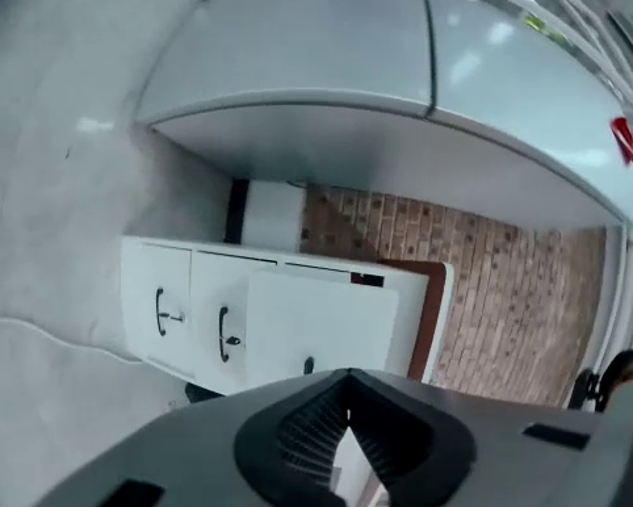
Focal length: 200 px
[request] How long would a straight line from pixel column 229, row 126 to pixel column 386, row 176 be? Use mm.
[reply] 473
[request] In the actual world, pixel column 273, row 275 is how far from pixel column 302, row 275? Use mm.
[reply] 111
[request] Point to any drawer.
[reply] column 325, row 327
